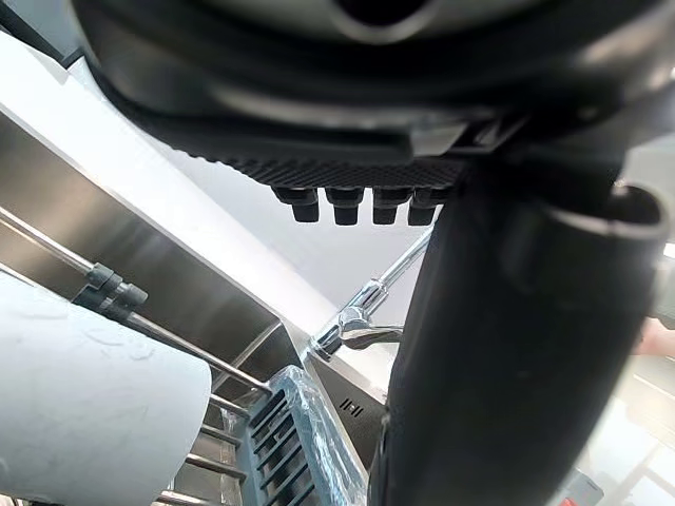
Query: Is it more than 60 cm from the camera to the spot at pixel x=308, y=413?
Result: no
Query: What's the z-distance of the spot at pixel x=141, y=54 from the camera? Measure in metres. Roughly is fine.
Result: 0.04 m
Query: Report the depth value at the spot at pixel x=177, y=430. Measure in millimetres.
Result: 145 mm
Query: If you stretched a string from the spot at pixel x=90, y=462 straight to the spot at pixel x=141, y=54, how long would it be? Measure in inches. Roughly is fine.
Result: 6 in
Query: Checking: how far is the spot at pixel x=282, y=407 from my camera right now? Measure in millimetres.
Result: 299 mm
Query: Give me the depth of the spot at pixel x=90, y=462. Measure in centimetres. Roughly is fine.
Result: 12 cm
